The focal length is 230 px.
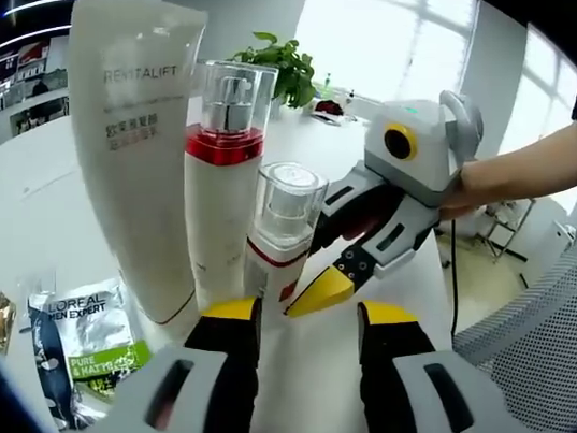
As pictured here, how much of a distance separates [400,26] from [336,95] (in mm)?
1235

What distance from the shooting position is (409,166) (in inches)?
5.47

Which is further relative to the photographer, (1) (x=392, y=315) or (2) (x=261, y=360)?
(2) (x=261, y=360)

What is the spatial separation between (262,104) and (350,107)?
1502 mm

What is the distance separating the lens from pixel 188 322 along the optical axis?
139mm

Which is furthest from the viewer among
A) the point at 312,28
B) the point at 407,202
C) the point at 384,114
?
the point at 312,28

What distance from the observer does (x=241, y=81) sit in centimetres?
9.3

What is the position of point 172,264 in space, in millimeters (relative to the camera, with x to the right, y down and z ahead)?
(-63, 27, 109)

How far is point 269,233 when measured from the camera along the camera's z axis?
0.109m

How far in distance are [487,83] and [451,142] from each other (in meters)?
2.536

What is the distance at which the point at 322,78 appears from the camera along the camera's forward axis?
2021 millimetres

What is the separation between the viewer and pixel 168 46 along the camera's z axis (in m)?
0.057

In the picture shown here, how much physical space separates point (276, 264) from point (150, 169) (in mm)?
74

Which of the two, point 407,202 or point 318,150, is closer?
point 407,202

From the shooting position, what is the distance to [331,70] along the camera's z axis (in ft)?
6.381

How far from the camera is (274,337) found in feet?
0.516

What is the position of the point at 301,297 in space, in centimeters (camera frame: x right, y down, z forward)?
(0.8, 5.3, 14.3)

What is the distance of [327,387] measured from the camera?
12.8cm

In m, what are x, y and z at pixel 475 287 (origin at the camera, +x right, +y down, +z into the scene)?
(1.566, 0.652, 1.383)

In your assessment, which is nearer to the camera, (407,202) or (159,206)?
(159,206)

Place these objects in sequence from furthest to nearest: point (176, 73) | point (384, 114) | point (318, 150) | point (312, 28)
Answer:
point (312, 28) > point (318, 150) > point (384, 114) > point (176, 73)

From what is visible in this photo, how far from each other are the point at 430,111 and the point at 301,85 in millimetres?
763

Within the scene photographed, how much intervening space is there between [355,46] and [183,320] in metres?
2.484
